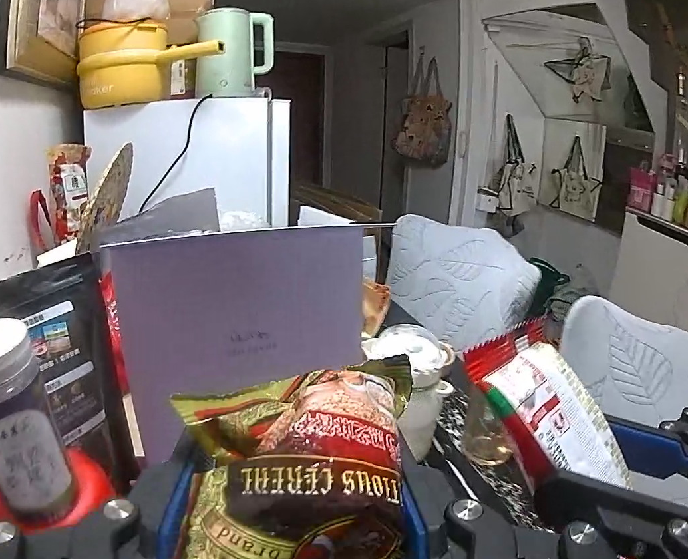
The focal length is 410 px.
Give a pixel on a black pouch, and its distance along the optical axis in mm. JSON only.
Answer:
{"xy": [77, 309], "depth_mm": 280}

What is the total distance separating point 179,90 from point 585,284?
6.790 feet

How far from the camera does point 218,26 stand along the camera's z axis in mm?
830

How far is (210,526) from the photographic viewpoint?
0.066m

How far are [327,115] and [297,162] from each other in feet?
1.831

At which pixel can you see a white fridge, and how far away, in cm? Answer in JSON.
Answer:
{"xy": [224, 162], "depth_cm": 93.4}

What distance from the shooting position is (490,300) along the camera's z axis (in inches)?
27.84

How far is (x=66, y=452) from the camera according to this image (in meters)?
0.187

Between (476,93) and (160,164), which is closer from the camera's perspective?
(160,164)

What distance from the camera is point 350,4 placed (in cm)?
223.2

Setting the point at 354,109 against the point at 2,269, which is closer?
the point at 2,269

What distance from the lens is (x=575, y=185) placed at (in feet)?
7.310

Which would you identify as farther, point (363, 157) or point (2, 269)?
point (363, 157)

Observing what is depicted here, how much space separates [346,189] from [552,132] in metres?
1.987

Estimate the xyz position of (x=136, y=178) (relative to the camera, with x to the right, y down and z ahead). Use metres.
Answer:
(-0.479, -0.253, 0.857)

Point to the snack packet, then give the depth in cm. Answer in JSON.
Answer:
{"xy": [550, 408], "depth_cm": 11.0}

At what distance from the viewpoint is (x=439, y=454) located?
0.476 metres

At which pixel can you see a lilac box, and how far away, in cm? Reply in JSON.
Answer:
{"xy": [234, 328], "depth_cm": 33.4}

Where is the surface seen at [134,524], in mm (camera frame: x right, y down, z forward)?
(-40, 48, 62)

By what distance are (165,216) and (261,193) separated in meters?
0.503

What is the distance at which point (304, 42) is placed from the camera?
11.113 ft
